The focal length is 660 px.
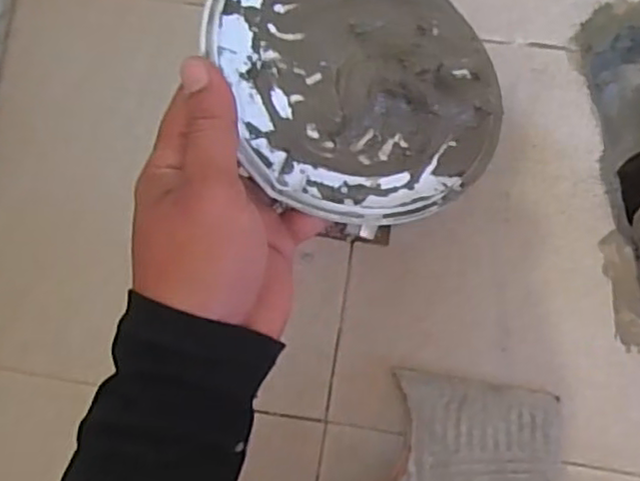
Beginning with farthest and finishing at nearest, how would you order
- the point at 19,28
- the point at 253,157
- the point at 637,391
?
the point at 19,28 → the point at 637,391 → the point at 253,157

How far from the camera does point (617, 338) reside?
17.60 inches

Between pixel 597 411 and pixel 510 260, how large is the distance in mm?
124

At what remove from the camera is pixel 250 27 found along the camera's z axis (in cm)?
32.7

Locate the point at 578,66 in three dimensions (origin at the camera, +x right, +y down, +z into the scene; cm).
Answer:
(19.3, -12.9, 45.5)

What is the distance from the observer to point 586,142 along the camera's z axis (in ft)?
1.484

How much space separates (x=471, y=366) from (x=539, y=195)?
0.440 feet

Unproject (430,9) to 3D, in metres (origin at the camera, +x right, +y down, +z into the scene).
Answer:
(0.068, -0.140, 0.384)

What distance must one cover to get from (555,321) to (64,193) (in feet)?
1.300

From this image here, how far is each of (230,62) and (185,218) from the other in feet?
0.287

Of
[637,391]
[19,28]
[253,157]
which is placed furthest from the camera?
[19,28]

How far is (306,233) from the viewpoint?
33.3 centimetres

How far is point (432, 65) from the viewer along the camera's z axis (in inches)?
14.03

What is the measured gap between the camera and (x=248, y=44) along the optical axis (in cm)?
32.6

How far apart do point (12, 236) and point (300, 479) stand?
28.7cm

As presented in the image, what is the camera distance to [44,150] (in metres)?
0.554

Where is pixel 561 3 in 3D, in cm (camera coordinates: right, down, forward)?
(18.4, -18.0, 46.5)

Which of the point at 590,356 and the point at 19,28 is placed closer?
the point at 590,356

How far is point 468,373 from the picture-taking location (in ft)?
1.549

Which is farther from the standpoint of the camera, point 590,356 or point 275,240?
point 590,356

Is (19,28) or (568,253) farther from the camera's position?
(19,28)

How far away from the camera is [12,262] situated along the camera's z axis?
555 millimetres

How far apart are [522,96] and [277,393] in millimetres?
284
